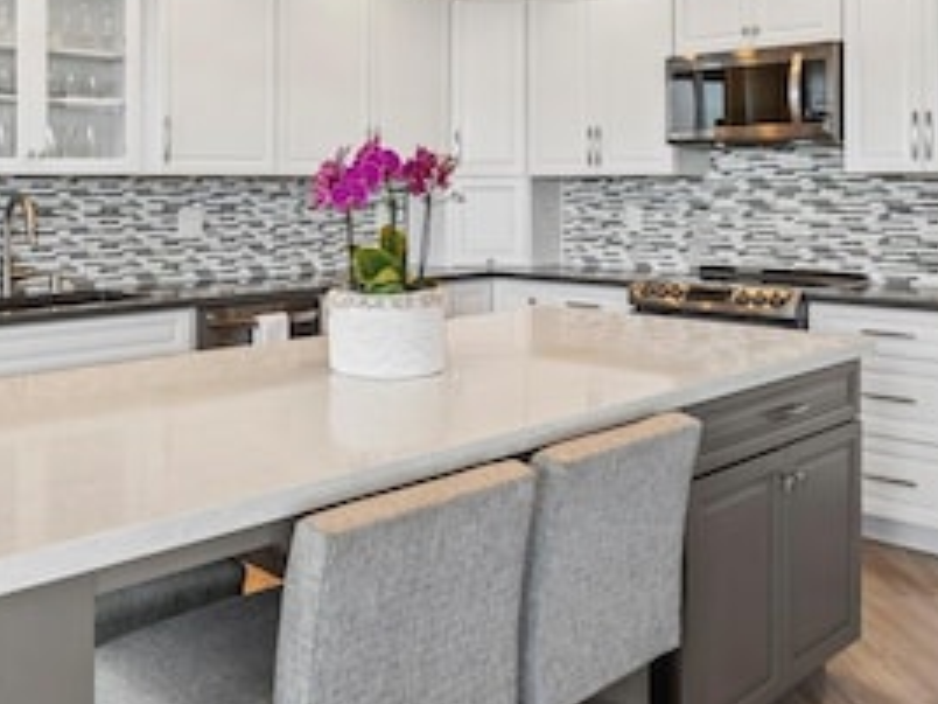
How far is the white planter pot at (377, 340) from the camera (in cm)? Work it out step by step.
Edge pixels: (323, 334), (447, 334)
Physical size: about 25.6 cm
Size in the image = 447 - 323 = 124 px
Focal length: about 1120 px
Depth = focal length * physical size / size in the image = 1120 * 25.6 / 124 = 231.2 cm
